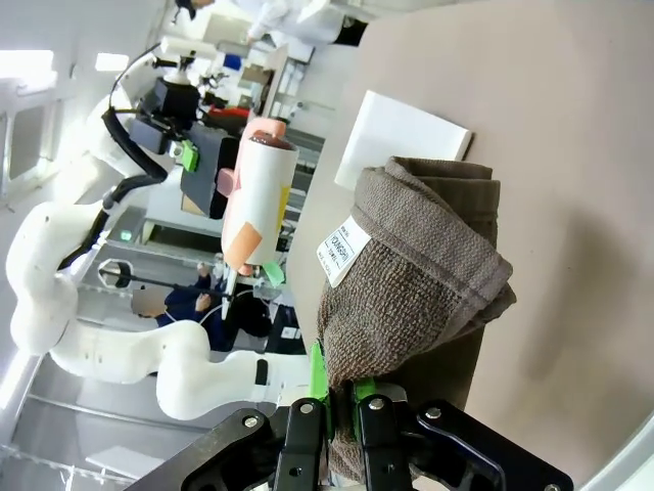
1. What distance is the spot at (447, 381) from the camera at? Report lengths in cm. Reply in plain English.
13.5 cm, roughly.
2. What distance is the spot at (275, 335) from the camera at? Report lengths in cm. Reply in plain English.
220.2 cm, roughly.
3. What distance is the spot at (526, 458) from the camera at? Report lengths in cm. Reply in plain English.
7.2 cm, roughly.
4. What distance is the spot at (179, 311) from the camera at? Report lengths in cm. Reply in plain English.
253.9 cm, roughly.
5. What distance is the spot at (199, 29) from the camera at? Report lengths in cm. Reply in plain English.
393.3 cm, roughly.
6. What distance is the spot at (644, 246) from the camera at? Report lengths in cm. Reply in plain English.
16.0 cm, roughly.
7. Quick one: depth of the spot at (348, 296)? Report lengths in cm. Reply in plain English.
The spot at (348, 296) sits about 12.0 cm away.
